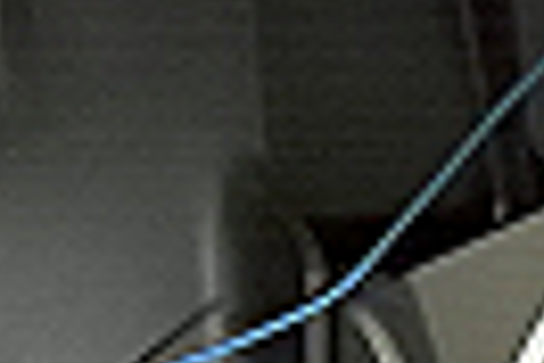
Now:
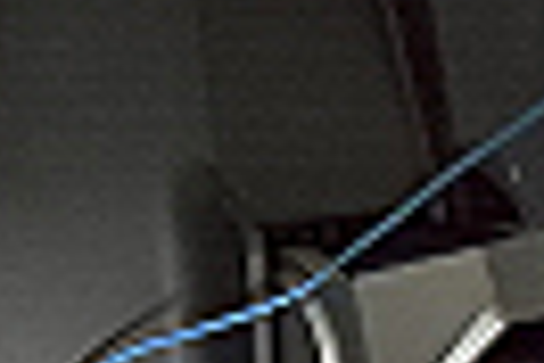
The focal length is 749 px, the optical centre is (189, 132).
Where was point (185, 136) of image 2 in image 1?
[235, 125]
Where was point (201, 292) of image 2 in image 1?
[246, 300]
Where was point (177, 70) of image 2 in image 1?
[228, 47]
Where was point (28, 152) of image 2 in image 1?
[55, 140]
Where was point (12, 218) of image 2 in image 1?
[35, 217]
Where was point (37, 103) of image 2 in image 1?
[66, 82]
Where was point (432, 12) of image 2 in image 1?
out of view
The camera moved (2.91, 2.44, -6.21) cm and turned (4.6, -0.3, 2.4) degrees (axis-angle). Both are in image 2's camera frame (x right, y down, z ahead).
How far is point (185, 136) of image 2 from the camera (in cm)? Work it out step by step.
In image 1: (235, 125)
Lens distortion: small
Without the rotation = (235, 125) rotated by (-4.6, 0.3, -2.4) degrees = (240, 183)
Parallax in x = 240 - 185 = 55 px
Pixels from centre = 240 - 189 = 51 px
Depth = (focal length * move right - pixels from centre * move ahead) / parallax = (749 * 2.91 - 51 * (-6.21)) / 55 = (2179.59 - (-316.71)) / 55 = 2496.3 / 55 = 45.4 cm
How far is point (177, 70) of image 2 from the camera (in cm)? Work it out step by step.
In image 1: (228, 47)
Lens distortion: small
Without the rotation = (228, 47) rotated by (-4.6, 0.3, -2.4) degrees = (229, 106)
Parallax in x = 229 - 177 = 52 px
Pixels from centre = 229 - 189 = 40 px
Depth = (focal length * move right - pixels from centre * move ahead) / parallax = (749 * 2.91 - 40 * (-6.21)) / 52 = (2179.59 - (-248.4)) / 52 = 2427.99 / 52 = 46.7 cm
